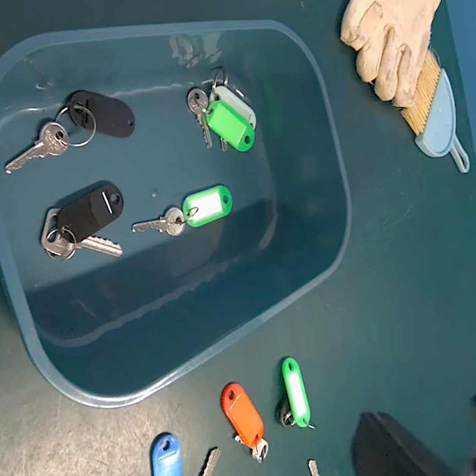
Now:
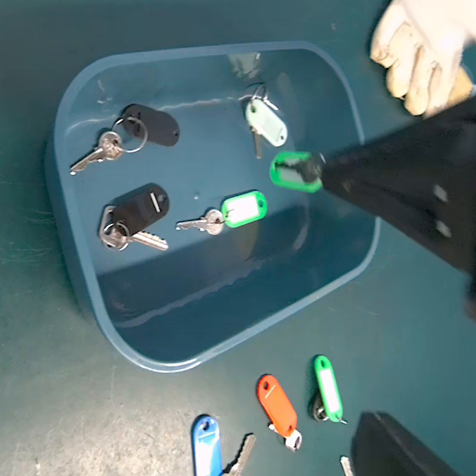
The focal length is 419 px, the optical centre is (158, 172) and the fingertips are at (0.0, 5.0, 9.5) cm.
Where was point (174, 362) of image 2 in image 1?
[125, 395]
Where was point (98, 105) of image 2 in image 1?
[38, 92]
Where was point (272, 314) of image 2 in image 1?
[241, 325]
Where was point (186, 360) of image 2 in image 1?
[139, 391]
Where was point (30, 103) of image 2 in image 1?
out of view
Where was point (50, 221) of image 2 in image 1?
out of view
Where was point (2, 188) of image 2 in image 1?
out of view
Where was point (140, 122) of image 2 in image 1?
[88, 111]
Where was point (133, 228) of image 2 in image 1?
[82, 233]
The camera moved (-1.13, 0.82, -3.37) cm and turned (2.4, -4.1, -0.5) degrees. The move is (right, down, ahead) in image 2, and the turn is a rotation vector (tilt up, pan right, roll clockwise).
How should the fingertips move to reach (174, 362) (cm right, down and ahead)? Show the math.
Same point in image 1: (125, 395)
Lens distortion: small
Without the rotation = (125, 395) rotated by (-2.4, 4.1, 0.5) degrees = (153, 417)
Disparity in y = 417 - 362 = 55 px
Pixels from centre = 417 - 172 = 245 px
Depth = (focal length * move down - pixels from centre * move ahead) / disparity = (419 * 0.82 - 245 * (-3.37)) / 55 = (343.58 - (-825.65)) / 55 = 1169.23 / 55 = 21.3 cm
Right of the camera ~ 0.8 cm
Down from the camera ~ 9.0 cm
Offset = (right, down, depth) - fingertips = (0.8, 9.0, 21.3) - (0.0, 5.0, 9.5) = (0.8, 4.0, 11.8) cm
Is that point where the fingertips would close? no
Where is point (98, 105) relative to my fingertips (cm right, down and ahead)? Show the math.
Same point in image 1: (38, 92)
Lens distortion: small
Without the rotation = (38, 92) rotated by (-2.4, 4.1, 0.5) degrees = (71, 110)
Disparity in x = 71 - 98 = -27 px
Pixels from centre = 71 - 158 = -87 px
Depth = (focal length * move right - pixels from centre * move ahead) / disparity = (419 * (-1.13) - (-87) * (-3.37)) / (-27) = (-473.47 - 293.19) / (-27) = -766.66 / (-27) = 28.4 cm
Right of the camera ~ -4.0 cm
Down from the camera ~ -4.2 cm
Offset = (right, down, depth) - fingertips = (-4.0, -4.2, 28.4) - (0.0, 5.0, 9.5) = (-4.0, -9.2, 18.9) cm
Is that point where the fingertips would close? no
